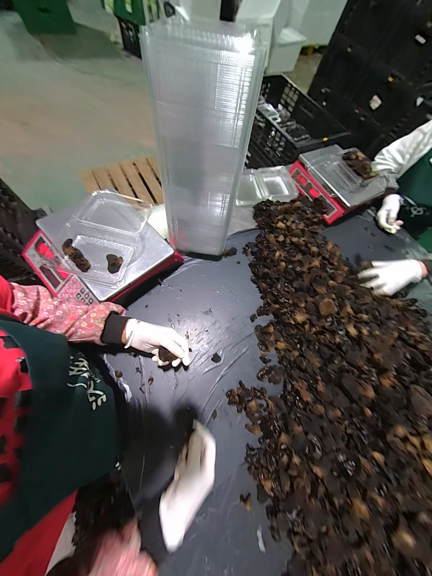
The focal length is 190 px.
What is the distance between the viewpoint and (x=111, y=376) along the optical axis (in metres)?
0.466

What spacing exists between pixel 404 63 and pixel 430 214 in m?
1.101

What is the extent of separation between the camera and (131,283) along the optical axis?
46.6cm

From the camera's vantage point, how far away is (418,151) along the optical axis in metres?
0.684

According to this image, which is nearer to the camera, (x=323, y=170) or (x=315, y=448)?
(x=315, y=448)

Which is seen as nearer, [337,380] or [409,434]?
[409,434]

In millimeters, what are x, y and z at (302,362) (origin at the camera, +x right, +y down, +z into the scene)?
(225, 193, 483)

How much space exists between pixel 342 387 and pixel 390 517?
0.216m

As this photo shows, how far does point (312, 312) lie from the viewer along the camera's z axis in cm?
50.0

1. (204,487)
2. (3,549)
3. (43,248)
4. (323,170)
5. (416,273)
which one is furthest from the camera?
(323,170)

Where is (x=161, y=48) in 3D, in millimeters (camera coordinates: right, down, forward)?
(-83, -363, 282)

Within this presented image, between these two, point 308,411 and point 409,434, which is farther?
point 308,411

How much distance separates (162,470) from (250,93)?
717mm

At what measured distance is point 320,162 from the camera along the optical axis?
703 millimetres

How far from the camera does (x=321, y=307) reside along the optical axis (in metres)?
0.491

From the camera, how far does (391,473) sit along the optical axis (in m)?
0.354

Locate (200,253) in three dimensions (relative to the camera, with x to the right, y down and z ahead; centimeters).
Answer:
(-5.2, -11.3, 60.3)

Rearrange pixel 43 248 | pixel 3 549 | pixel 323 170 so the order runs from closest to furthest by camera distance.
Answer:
1. pixel 3 549
2. pixel 43 248
3. pixel 323 170

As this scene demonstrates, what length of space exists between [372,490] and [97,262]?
762 millimetres

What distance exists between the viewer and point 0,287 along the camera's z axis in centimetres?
30.0

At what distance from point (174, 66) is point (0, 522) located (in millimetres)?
552

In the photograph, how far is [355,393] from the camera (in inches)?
16.28

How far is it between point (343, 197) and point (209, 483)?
2.854 ft
